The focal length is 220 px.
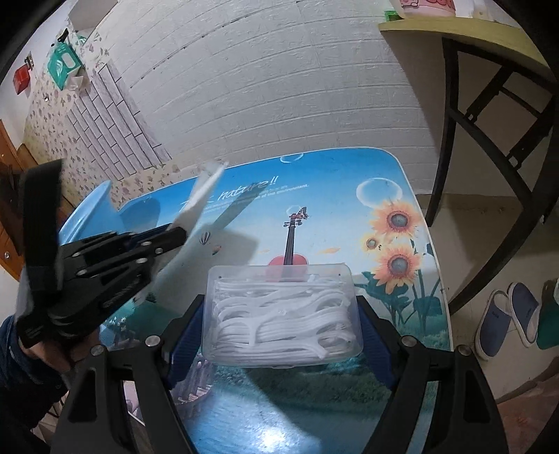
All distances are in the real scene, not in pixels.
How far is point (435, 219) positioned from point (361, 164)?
30.62 inches

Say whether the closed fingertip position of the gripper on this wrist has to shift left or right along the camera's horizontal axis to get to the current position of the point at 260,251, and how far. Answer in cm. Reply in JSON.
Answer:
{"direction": "left", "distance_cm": 2.0}

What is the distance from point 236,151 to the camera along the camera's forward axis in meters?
0.77

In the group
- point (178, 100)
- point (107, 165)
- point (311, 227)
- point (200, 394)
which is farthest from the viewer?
point (107, 165)

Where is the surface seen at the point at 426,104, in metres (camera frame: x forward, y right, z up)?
(0.457, 0.461, 0.428)

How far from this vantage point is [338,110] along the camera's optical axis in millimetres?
571

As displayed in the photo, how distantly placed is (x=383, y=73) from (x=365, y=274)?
0.63 metres

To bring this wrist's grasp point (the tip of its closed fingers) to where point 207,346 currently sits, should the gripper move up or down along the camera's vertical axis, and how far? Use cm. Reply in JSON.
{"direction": "down", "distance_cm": 1.8}

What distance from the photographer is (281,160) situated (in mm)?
293

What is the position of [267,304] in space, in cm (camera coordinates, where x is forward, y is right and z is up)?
(10.5, -0.7, -3.3)

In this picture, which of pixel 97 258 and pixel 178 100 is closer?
pixel 97 258

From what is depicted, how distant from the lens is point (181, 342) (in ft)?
0.24

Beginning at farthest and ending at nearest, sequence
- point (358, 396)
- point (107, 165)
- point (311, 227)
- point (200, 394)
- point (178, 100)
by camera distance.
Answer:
1. point (107, 165)
2. point (178, 100)
3. point (311, 227)
4. point (200, 394)
5. point (358, 396)

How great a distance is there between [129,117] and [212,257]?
3.022 ft

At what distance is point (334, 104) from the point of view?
556 millimetres

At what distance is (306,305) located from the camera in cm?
10.3

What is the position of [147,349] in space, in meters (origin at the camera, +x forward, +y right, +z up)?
(0.063, -0.052, -0.043)

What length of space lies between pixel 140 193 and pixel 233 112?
0.83 metres

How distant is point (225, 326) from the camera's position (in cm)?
9.9

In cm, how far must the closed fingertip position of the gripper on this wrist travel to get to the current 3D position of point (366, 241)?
8.9

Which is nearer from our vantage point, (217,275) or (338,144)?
(217,275)

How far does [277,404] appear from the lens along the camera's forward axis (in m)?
0.11

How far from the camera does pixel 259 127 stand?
672mm

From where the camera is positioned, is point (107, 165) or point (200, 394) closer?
point (200, 394)

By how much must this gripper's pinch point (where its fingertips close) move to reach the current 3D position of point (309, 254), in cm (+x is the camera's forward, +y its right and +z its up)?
(5.0, 2.3, 2.4)

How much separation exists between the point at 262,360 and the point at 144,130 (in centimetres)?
100.9

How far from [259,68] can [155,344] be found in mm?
704
